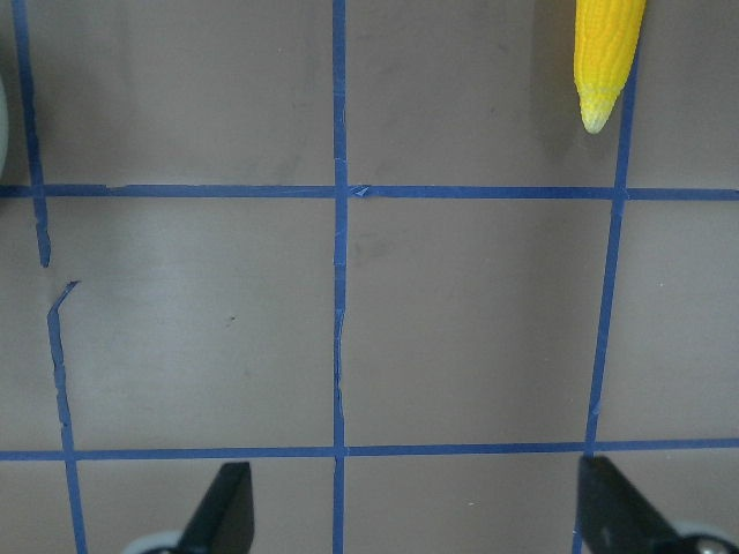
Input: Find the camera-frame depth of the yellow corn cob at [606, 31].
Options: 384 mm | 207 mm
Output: 384 mm
